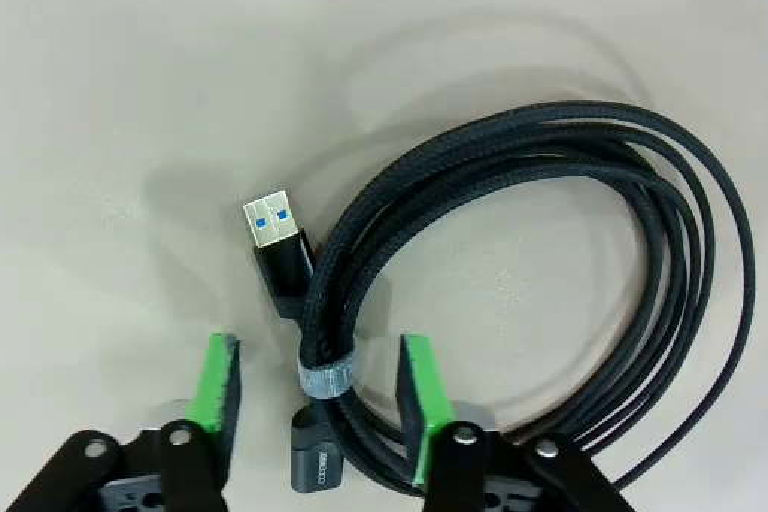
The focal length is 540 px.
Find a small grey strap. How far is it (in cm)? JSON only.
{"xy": [327, 378], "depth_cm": 14.1}
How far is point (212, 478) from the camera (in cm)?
8.7
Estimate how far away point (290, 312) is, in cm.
14.8
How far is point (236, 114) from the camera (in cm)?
13.3
